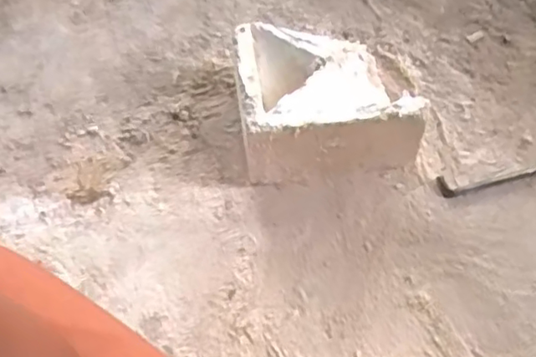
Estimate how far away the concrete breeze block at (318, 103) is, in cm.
70.3
